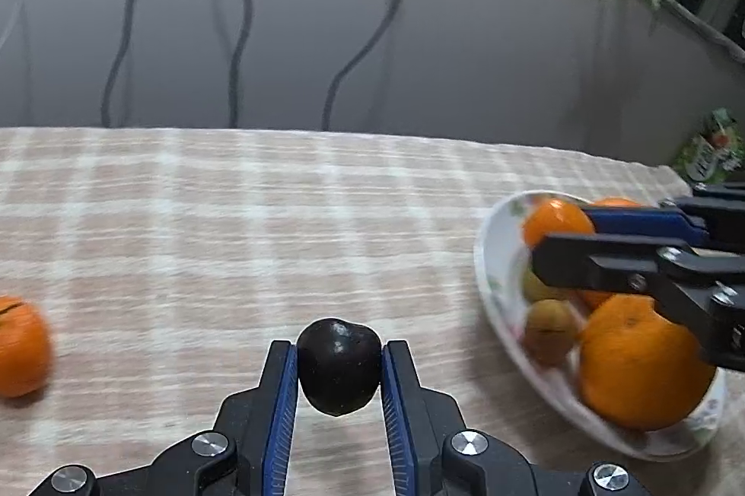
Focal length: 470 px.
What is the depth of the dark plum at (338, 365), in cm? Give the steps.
Actual size: about 2.6 cm
Edges: (338, 318), (340, 416)
Size in pixels = sqrt((340 - 338)^2 + (416 - 318)^2) = 98 px
Depth = focal length * actual size / size in pixels = 470 * 2.6 / 98 = 12.5 cm
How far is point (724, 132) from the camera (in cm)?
66.2
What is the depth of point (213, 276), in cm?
20.8
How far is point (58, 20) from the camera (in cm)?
35.1
